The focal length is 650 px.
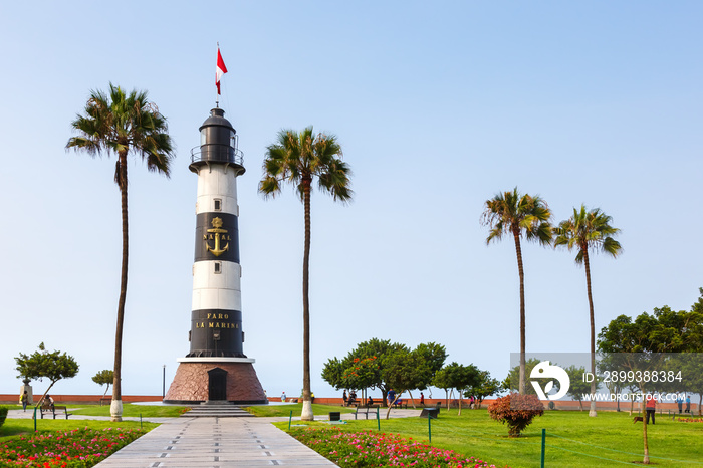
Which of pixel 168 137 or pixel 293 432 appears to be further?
pixel 168 137

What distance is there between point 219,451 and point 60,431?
8516 mm

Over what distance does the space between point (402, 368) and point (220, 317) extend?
12.9 m

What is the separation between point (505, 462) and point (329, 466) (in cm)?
487

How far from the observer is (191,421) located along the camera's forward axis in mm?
33375

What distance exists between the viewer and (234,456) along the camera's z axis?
17328mm

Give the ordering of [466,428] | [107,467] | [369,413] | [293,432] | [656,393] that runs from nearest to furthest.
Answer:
[107,467] → [293,432] → [466,428] → [369,413] → [656,393]

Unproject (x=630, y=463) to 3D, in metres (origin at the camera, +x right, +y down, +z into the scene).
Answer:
(7.80, 6.42, 18.11)

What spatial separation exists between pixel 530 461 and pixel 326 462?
609cm

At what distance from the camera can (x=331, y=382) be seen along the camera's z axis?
72062 millimetres

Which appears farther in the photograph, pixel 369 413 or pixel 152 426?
pixel 369 413

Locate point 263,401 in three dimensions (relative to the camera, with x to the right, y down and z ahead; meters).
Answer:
(-6.08, 11.57, 44.75)

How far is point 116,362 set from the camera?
31.1 meters

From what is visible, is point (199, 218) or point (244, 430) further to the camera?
point (199, 218)

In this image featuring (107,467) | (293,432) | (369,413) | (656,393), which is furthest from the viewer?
(656,393)

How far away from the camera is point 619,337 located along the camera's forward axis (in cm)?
5231

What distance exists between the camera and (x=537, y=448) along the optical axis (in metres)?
21.9

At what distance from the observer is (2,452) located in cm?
1761

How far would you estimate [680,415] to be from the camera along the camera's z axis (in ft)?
149

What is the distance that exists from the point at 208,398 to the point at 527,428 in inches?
844

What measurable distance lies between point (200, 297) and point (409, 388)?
16.4m

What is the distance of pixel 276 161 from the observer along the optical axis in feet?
117

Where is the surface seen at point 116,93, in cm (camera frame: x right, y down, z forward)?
(-1196, -715, 3300)
